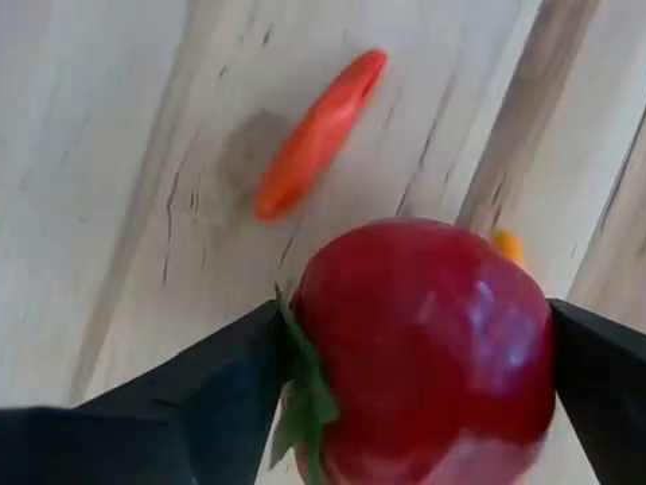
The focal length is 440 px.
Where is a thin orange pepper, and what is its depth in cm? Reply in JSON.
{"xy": [319, 132], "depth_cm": 12.3}
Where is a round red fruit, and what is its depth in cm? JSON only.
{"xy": [412, 352], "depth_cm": 7.8}
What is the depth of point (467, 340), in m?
0.078
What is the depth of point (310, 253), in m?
0.134
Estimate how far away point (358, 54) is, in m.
0.131
